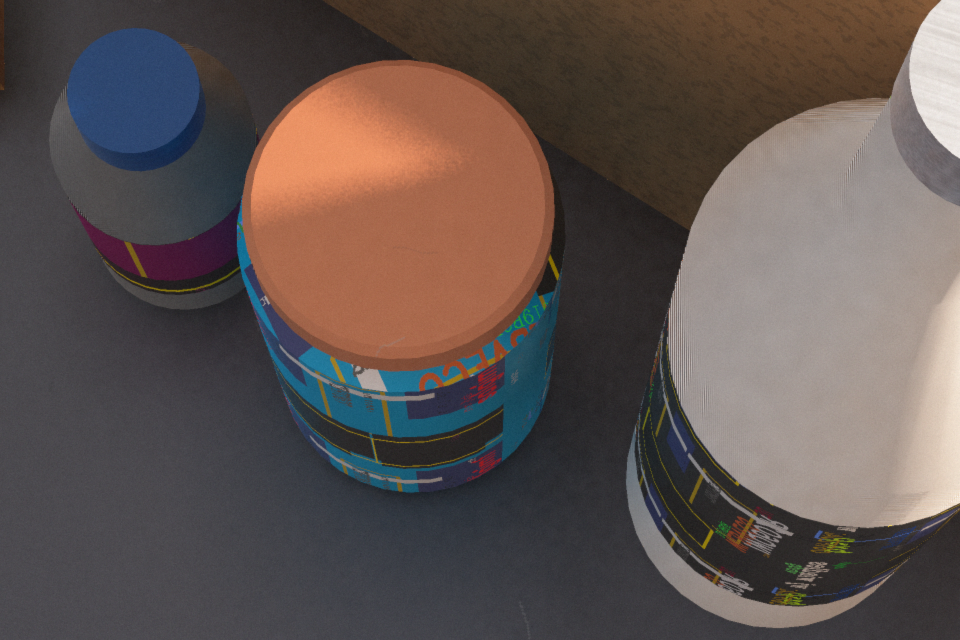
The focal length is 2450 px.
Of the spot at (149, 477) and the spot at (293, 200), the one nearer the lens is the spot at (293, 200).
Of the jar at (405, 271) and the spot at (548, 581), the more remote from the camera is the spot at (548, 581).
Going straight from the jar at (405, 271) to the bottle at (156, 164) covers 9 centimetres.
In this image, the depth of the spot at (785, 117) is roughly 54 centimetres.
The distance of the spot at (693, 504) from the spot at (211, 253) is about 15 centimetres.
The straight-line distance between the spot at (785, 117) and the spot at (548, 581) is 15 centimetres.
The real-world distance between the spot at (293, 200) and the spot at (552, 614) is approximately 17 centimetres.
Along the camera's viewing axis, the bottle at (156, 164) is 56 centimetres out.
